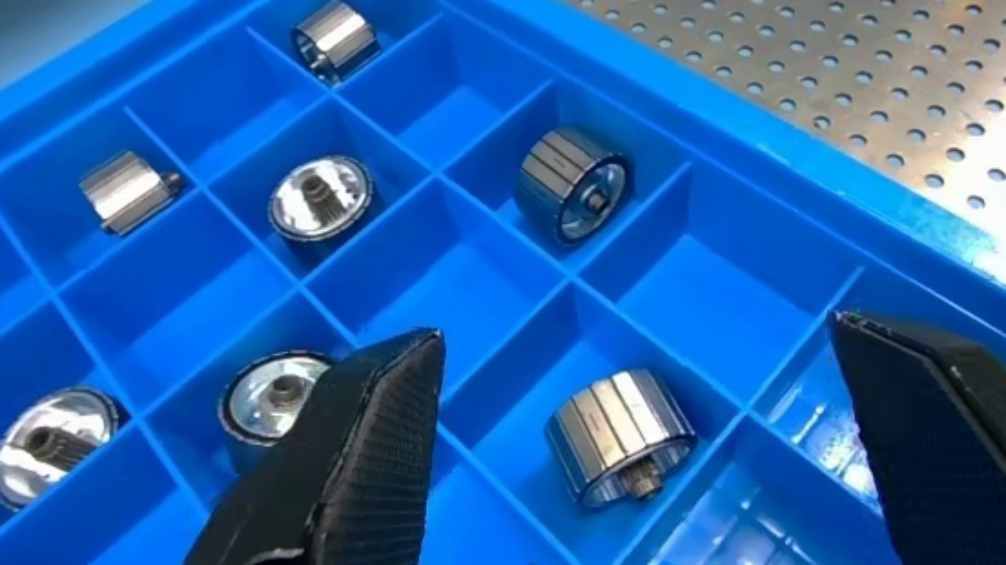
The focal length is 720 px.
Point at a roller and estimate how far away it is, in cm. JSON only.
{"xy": [618, 434], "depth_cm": 17.2}
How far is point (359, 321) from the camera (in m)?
0.23
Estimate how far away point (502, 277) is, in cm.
23.2
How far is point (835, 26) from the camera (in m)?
0.30
